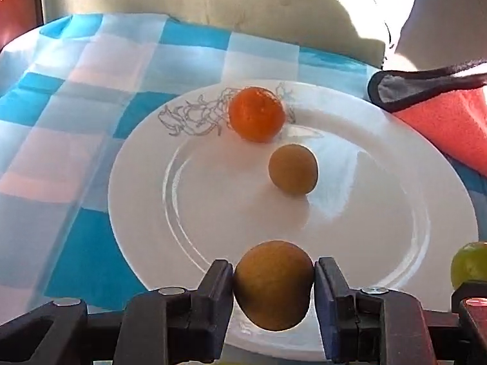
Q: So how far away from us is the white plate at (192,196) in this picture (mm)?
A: 255
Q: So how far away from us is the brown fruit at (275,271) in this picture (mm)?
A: 141
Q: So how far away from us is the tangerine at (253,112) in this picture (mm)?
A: 286
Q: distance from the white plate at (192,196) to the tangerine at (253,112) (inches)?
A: 2.6
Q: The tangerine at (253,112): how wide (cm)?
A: 3.5
